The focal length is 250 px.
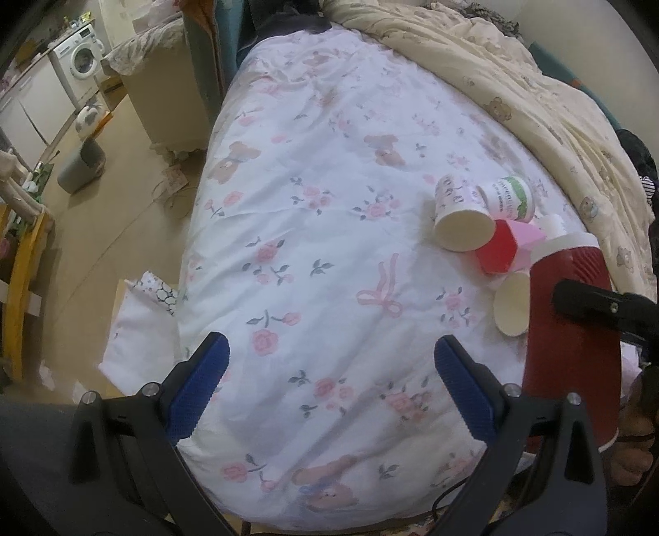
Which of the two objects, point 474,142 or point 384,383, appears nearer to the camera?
point 384,383

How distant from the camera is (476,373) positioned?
77 mm

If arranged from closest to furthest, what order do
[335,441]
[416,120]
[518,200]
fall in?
[335,441] → [518,200] → [416,120]

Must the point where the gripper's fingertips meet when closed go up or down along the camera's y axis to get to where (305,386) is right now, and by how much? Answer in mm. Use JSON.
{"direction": "down", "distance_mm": 63}

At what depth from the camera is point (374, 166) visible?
0.303 metres

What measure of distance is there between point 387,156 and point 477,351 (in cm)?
26.4

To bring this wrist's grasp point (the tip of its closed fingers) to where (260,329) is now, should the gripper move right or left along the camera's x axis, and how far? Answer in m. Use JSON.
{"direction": "left", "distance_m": 0.056}

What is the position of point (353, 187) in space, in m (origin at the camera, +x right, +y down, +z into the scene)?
(0.026, -0.089, 0.284)

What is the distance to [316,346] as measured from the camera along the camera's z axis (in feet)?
0.669

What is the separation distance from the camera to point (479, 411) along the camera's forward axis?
65mm

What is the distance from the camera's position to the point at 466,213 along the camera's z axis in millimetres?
221

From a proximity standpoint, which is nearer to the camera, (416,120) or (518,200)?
(518,200)

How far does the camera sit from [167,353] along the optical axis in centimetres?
44.8

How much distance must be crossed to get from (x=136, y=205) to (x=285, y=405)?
99.2 cm

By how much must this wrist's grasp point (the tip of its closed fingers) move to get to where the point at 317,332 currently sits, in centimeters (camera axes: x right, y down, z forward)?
(-1.1, 2.3, 7.9)

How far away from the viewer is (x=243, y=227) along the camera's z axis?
0.227 m

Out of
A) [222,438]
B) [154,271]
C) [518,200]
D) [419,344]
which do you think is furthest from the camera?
[154,271]

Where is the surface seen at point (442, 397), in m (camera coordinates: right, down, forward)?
(0.107, 0.127, 0.203)

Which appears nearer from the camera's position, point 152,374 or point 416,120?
point 416,120

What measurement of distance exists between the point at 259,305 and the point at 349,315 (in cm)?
7.9

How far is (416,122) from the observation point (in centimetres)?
35.8

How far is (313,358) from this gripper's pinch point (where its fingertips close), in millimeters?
81

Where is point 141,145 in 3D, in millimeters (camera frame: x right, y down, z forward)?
(-914, -577, 872)

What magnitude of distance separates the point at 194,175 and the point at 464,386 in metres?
1.007

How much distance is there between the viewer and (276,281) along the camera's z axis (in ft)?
0.730

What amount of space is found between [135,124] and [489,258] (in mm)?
1638

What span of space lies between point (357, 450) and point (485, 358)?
0.165m
